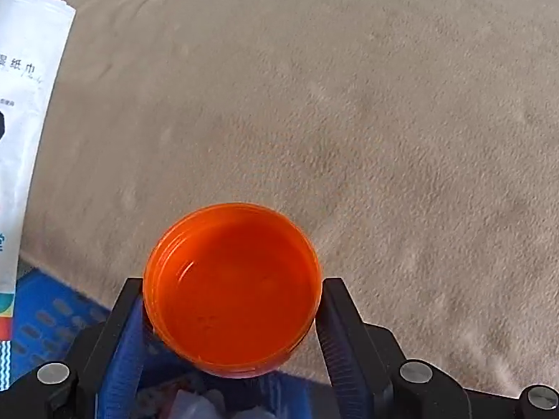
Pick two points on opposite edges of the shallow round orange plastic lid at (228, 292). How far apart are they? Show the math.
Actual span ≈ 4.6 cm
Edge pixels: (179, 356), (287, 217)
Span in pixels = √((287 − 179)² + (356 − 217)²) = 176 px
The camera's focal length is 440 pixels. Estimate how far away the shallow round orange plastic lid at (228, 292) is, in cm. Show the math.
Depth = focal length × actual span / span in pixels = 440 × 4.6 / 176 = 11.5 cm
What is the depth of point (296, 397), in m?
0.220
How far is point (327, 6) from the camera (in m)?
0.337
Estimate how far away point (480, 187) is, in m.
0.218
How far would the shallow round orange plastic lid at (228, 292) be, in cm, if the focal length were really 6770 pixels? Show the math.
Depth = focal length × actual span / span in pixels = 6770 × 4.6 / 176 = 176.9 cm
